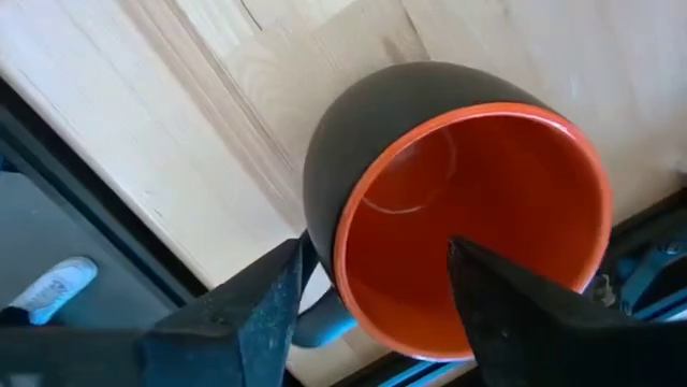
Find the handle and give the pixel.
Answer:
[323, 324]

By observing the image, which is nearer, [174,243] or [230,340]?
[230,340]

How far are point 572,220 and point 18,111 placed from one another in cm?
25.5

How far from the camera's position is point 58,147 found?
0.615 feet

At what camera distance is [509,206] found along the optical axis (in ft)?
0.468

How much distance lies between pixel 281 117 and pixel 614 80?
7.32 inches

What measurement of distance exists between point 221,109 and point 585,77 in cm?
20.0

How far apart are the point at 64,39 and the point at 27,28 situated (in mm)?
16

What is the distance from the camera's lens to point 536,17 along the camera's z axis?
18.2cm

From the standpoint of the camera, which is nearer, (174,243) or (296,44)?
(296,44)

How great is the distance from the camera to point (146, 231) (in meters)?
0.210

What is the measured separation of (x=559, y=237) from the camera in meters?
0.120

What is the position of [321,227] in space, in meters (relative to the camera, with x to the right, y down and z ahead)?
(-0.006, 0.009, 0.100)

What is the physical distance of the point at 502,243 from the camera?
5.49 inches

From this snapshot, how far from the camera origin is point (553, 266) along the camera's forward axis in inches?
4.76

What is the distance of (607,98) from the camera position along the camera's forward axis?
19.8 centimetres

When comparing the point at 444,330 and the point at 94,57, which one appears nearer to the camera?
the point at 444,330

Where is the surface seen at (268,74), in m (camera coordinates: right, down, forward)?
(-0.039, -0.062, 0.184)

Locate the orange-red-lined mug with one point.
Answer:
(429, 216)
